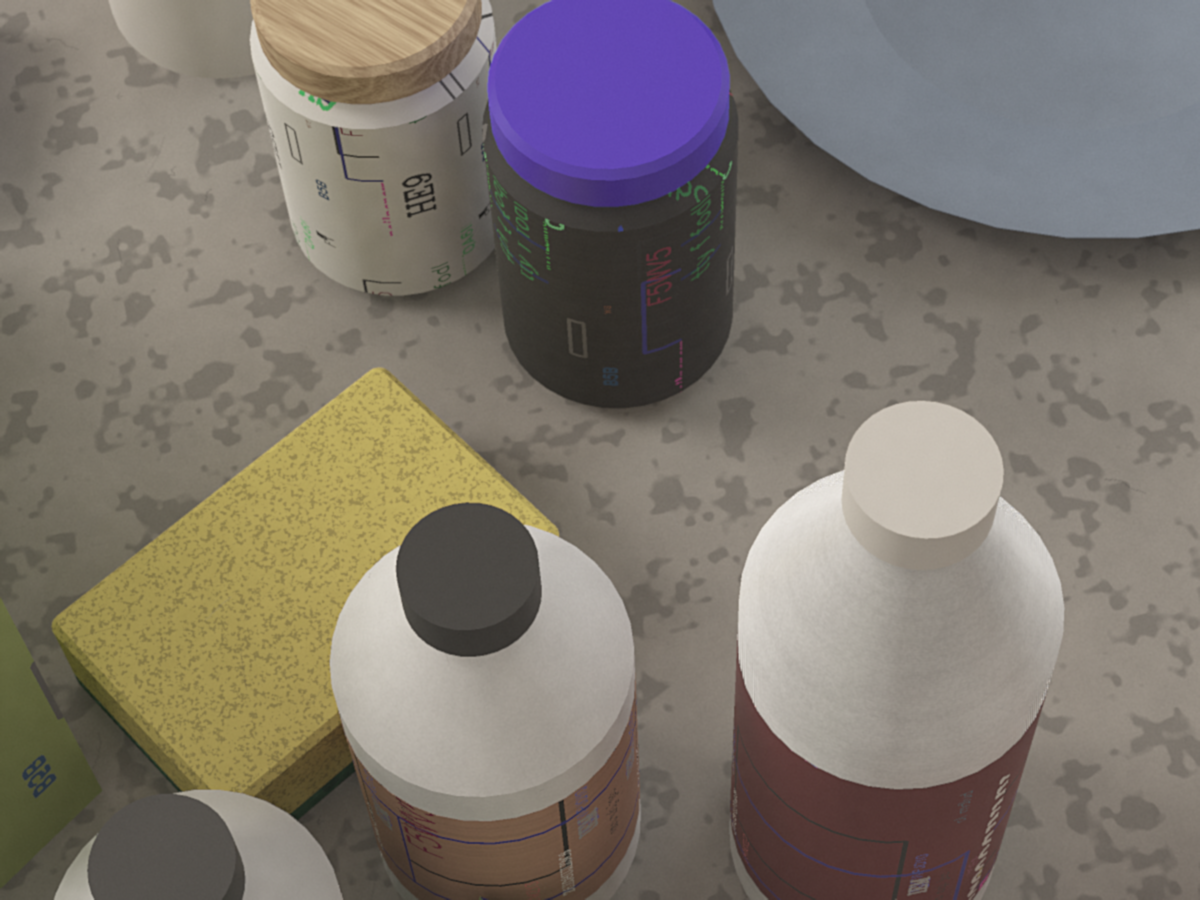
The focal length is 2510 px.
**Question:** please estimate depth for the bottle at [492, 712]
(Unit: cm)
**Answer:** 53.5

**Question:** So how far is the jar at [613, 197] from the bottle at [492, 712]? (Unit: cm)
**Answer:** 14.6

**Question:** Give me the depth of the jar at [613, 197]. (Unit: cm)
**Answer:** 61.7

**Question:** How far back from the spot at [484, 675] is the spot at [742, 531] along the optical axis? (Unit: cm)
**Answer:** 15.5

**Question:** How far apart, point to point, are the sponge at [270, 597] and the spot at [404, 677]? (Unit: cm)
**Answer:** 11.3

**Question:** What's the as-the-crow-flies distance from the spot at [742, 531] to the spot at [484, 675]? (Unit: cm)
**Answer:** 16.9

